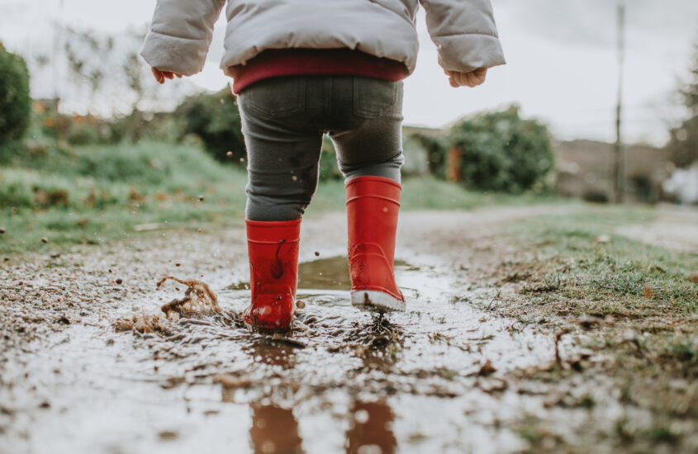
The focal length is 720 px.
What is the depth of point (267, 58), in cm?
101.9
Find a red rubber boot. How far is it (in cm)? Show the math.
Pixel: (372, 243)
Opposite edges: (371, 177), (376, 309)
Size in pixels = sqrt((376 - 371)^2 + (309 - 177)^2) = 132 px
True size ≈ 20.4 cm
Depth = focal length * true size / size in pixels = 720 * 20.4 / 132 = 111.3 cm
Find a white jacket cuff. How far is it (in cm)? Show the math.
Pixel: (175, 53)
Opposite edges: (142, 48), (205, 59)
Size in pixels = sqrt((205 - 142)^2 + (59 - 48)^2) = 64 px
True size ≈ 9.8 cm
Depth = focal length * true size / size in pixels = 720 * 9.8 / 64 = 110.3 cm
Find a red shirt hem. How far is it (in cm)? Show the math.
Pixel: (314, 65)
Opposite edges: (228, 68), (401, 63)
Size in pixels = sqrt((401 - 228)^2 + (68 - 63)^2) = 173 px
True size ≈ 24.4 cm
Depth = focal length * true size / size in pixels = 720 * 24.4 / 173 = 101.5 cm
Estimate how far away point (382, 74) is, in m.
1.04
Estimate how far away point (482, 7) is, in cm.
108.0
